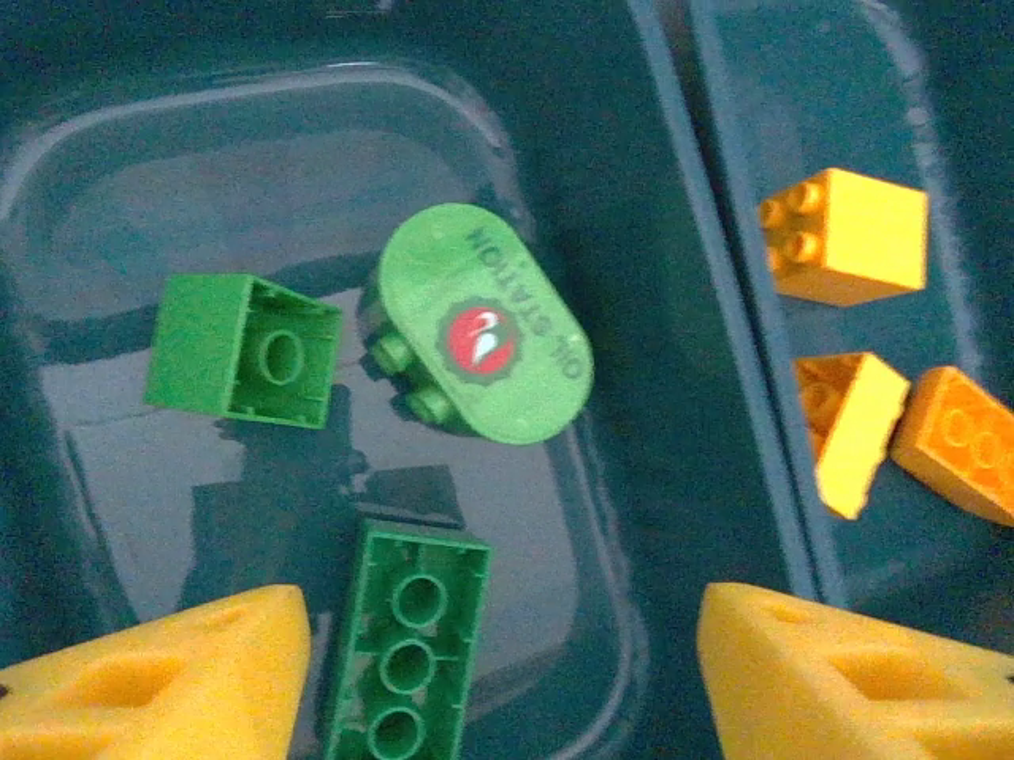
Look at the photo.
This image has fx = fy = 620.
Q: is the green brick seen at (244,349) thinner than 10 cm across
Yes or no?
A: yes
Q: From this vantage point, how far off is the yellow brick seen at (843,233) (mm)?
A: 186 mm
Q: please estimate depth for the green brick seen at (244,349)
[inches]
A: 5.8 in
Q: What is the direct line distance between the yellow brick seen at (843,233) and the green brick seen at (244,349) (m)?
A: 0.173 m
